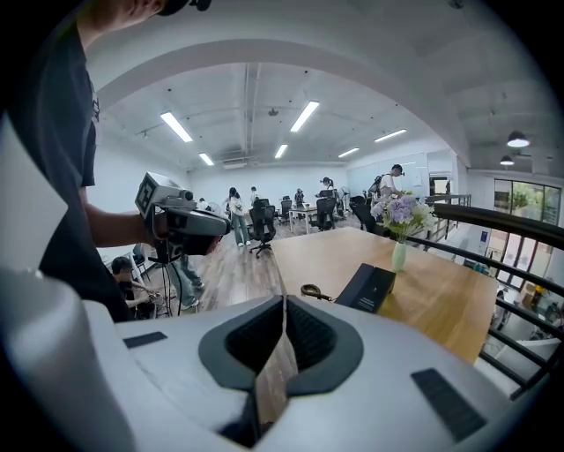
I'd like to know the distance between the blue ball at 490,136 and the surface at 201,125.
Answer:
No blue ball in view
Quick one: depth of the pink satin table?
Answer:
Pink satin table not found
Where in the image do you see a black box, and how far from the camera (in feet)?
Answer:
369,287, 1.1 feet
